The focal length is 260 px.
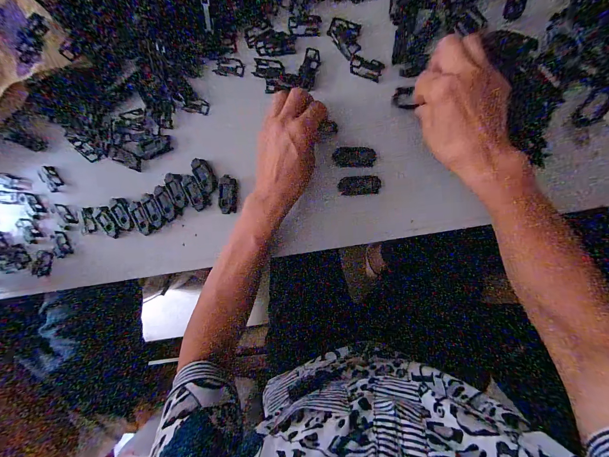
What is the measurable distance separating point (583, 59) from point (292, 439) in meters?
0.484

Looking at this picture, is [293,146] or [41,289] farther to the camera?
[41,289]

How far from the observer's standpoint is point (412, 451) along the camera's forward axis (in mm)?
210

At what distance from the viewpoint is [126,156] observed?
0.375 m

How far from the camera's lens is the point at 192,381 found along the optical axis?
264mm

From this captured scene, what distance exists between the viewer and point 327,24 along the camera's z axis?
32.3 centimetres

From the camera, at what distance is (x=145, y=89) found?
36.5 centimetres

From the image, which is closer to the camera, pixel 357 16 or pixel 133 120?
pixel 357 16

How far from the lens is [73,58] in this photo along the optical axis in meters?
0.353

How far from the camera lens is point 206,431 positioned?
22.8cm

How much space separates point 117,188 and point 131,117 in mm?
105

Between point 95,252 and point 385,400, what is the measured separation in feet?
1.436

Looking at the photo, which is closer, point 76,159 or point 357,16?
point 357,16

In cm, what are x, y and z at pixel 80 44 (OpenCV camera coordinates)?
(-30.1, -24.7, 34.9)

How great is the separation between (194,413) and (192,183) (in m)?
0.262

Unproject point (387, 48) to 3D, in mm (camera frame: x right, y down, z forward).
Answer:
(100, -216, 313)

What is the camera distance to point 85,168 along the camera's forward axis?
39.2 centimetres

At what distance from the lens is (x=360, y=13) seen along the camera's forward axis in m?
0.317

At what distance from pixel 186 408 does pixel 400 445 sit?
7.51 inches

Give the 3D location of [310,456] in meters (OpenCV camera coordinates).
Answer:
(0.005, 0.181, 0.206)

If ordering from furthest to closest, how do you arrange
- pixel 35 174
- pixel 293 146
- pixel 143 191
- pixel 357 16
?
pixel 35 174 > pixel 143 191 > pixel 357 16 > pixel 293 146

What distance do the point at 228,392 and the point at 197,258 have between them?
0.175 metres

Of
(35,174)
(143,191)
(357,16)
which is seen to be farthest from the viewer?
(35,174)
